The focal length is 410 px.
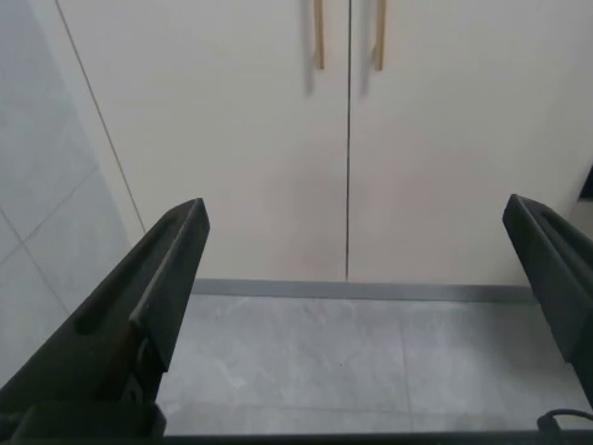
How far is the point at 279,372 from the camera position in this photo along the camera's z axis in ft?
2.82

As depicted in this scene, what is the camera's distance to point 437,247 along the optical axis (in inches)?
30.85

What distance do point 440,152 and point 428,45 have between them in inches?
6.88

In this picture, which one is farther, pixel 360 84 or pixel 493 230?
pixel 493 230

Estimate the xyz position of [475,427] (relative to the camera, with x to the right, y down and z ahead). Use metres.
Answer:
(0.335, 0.385, 0.724)

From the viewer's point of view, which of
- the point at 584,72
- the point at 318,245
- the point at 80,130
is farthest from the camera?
the point at 318,245

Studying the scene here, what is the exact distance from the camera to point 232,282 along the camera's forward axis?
3.183 feet

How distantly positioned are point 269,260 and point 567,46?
0.63 m

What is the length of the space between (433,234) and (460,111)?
0.25 m

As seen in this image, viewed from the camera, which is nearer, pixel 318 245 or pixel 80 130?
pixel 80 130

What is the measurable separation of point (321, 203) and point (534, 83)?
391 millimetres

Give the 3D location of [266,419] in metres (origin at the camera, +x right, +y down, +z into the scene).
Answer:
(-0.058, 0.387, 0.791)

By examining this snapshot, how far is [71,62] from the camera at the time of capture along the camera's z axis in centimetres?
63.8

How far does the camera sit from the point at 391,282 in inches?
34.02

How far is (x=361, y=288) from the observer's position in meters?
0.94

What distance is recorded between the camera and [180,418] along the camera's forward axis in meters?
0.81

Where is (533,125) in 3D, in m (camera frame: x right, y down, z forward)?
(0.370, -0.152, 0.603)

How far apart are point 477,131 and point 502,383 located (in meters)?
0.52

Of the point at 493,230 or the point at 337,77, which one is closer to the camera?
the point at 337,77

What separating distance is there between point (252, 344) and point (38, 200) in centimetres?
50.6

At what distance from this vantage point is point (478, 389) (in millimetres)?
787

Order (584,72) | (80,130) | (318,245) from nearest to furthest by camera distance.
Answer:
(584,72) < (80,130) < (318,245)

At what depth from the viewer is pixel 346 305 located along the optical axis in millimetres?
953
